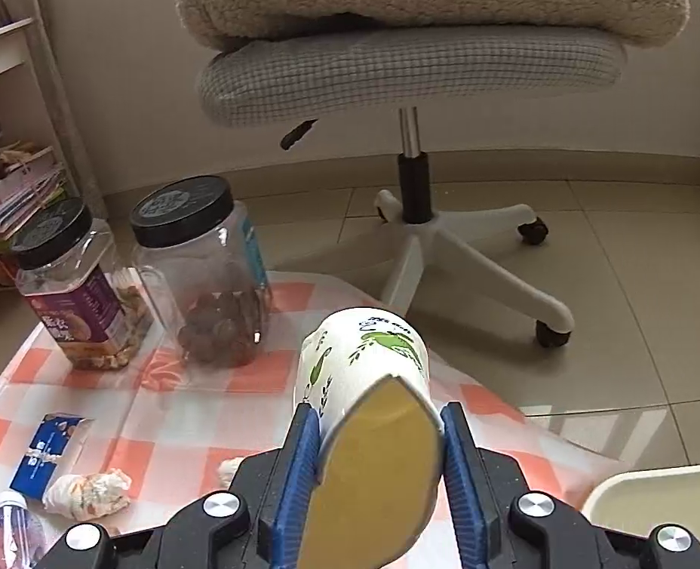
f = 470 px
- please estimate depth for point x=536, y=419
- ~620 mm
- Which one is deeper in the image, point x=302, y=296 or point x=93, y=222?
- Point x=302, y=296
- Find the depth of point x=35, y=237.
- ~373 mm
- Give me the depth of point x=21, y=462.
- ~342 mm
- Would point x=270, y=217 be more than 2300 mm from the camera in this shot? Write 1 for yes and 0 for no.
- 0
